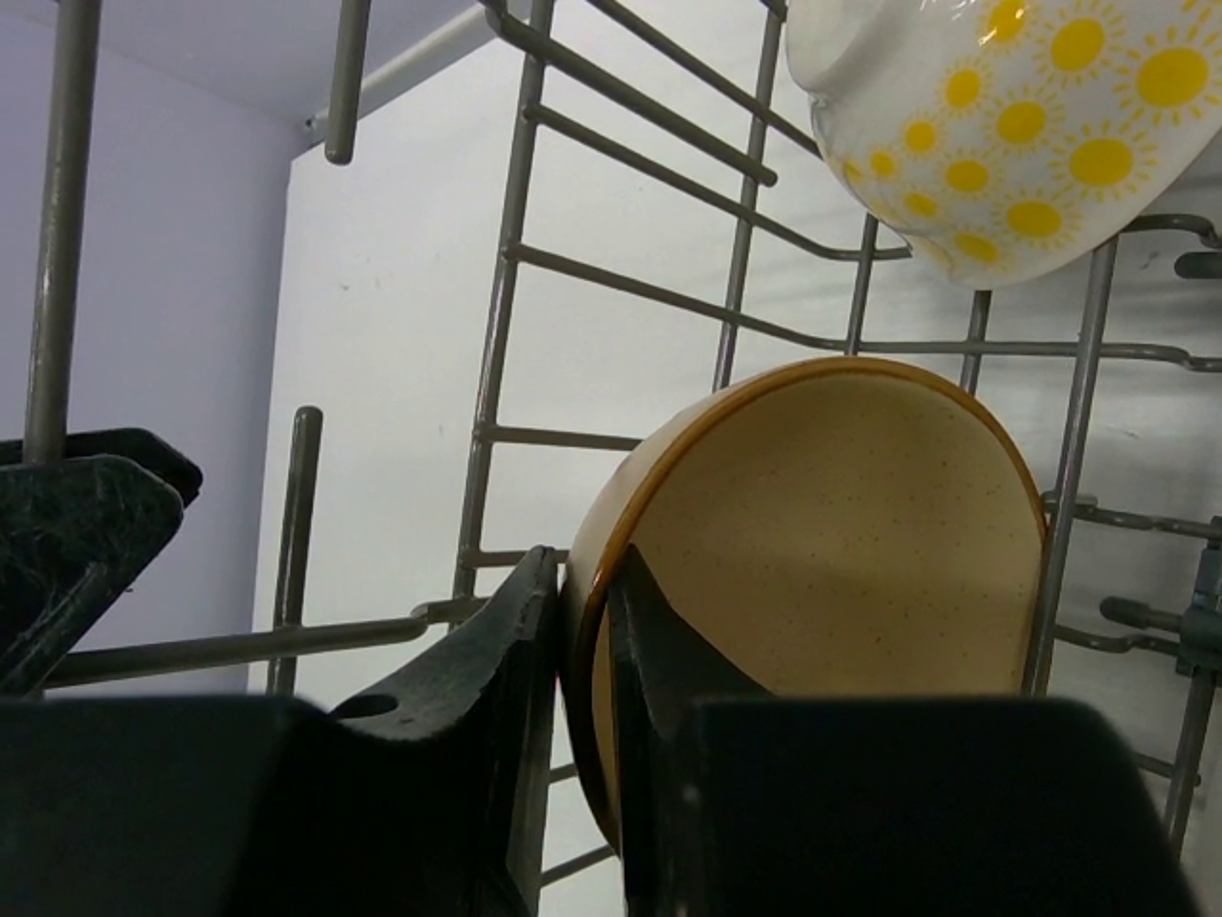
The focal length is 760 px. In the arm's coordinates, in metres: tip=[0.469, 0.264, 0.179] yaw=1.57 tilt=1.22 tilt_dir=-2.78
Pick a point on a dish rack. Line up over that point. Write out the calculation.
Dish rack: pixel (1186, 639)
Where the gripper would land: (908, 580)
Offset right in the picture ≈ 0.077 m
Offset up in the picture ≈ -0.018 m
Picture right, in the arm's axes = (cos(yaw), sin(yaw)) = (cos(1.57), sin(1.57)) = (0.001, 1.000)
Picture up, in the arm's axes = (-sin(yaw), cos(yaw)) = (-1.000, 0.001)
Move = offset right × picture right + offset up × picture up = 0.077 × (0.001, 1.000) + (-0.018) × (-1.000, 0.001) = (0.018, 0.077) m
New position = tip + move = (0.469, 0.264) + (0.018, 0.077) = (0.487, 0.341) m
Distance to move = √(0.018² + 0.077²) = 0.079 m
Already lined up (within 0.02 m)? 0.079 ≥ 0.02, so no
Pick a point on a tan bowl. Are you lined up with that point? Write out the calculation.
Tan bowl: pixel (837, 516)
Where the gripper would land: (908, 580)
Offset right in the picture ≈ 0.025 m (measured in the arm's xy plane; from this camera angle, the point appears left of the landing spot)
Offset up in the picture ≈ 0.011 m
Picture right, in the arm's axes = (cos(yaw), sin(yaw)) = (cos(1.57), sin(1.57)) = (0.001, 1.000)
Picture up, in the arm's axes = (-sin(yaw), cos(yaw)) = (-1.000, 0.001)
Move = offset right × picture right + offset up × picture up = 0.025 × (0.001, 1.000) + 0.011 × (-1.000, 0.001) = (-0.011, 0.025) m
New position = tip + move = (0.469, 0.264) + (-0.011, 0.025) = (0.458, 0.289) m
Distance to move = √((-0.011)² + 0.025²) = 0.027 m
Lined up (within 0.02 m)? 0.027 ≥ 0.02, so no
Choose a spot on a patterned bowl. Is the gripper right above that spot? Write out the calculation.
Patterned bowl: pixel (1003, 132)
Where the gripper would land: (908, 580)
Offset right in the picture ≈ 0.072 m
Offset up in the picture ≈ 0.083 m
Picture right, in the arm's axes = (cos(yaw), sin(yaw)) = (cos(1.57), sin(1.57)) = (0.001, 1.000)
Picture up, in the arm's axes = (-sin(yaw), cos(yaw)) = (-1.000, 0.001)
Move = offset right × picture right + offset up × picture up = 0.072 × (0.001, 1.000) + 0.083 × (-1.000, 0.001) = (-0.083, 0.072) m
New position = tip + move = (0.469, 0.264) + (-0.083, 0.072) = (0.386, 0.336) m
Distance to move = √((-0.083)² + 0.072²) = 0.110 m
Lined up (within 0.02 m)? 0.110 ≥ 0.02, so no
